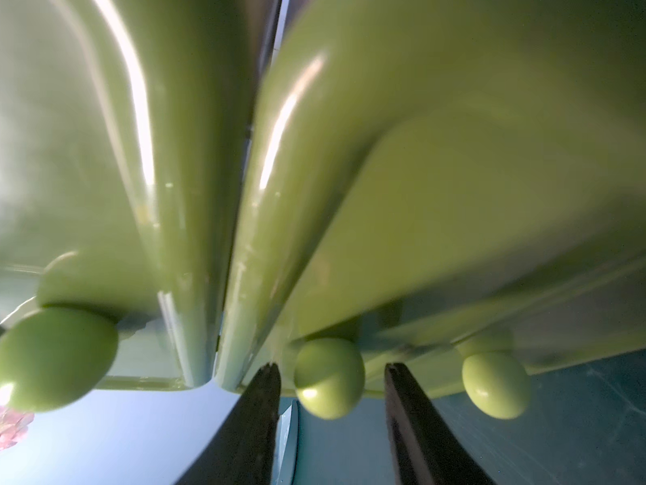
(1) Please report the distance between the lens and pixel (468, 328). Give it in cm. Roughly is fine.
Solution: 10 centimetres
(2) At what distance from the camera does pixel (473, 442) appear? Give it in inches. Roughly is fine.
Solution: 6 inches
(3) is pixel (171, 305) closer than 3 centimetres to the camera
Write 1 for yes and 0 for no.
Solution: 0
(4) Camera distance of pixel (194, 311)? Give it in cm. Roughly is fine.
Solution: 8 centimetres
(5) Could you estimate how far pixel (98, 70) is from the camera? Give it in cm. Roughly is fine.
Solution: 4 centimetres
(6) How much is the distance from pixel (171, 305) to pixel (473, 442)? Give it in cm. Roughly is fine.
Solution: 18 centimetres
